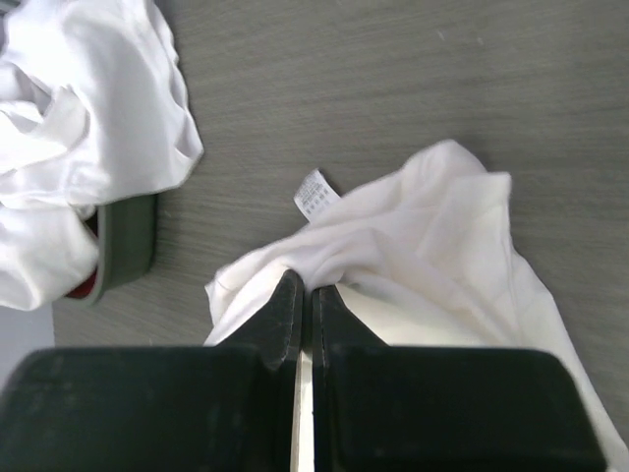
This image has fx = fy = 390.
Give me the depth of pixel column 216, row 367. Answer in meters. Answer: 0.033
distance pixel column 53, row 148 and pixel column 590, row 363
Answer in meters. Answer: 0.400
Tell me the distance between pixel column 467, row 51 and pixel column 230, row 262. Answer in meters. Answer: 0.226
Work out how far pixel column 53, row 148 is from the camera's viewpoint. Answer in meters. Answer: 0.318
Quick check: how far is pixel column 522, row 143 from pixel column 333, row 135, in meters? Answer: 0.112
